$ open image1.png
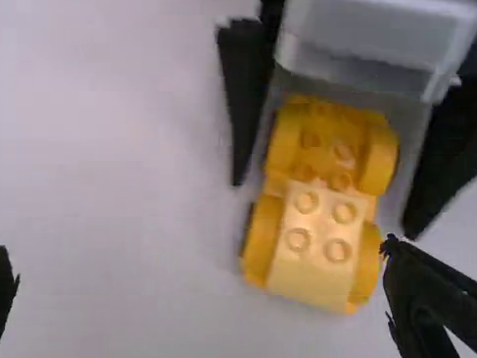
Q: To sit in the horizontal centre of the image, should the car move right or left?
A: left
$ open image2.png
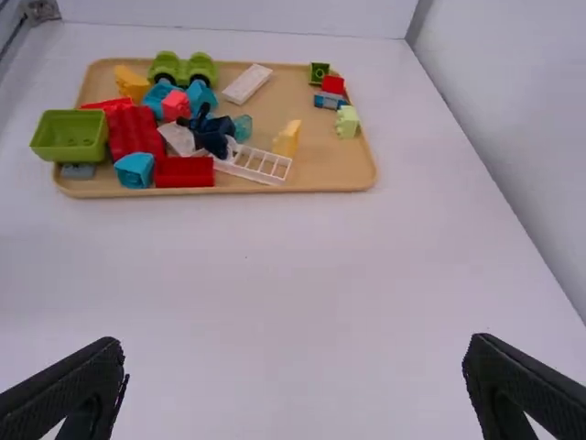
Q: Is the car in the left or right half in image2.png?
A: left
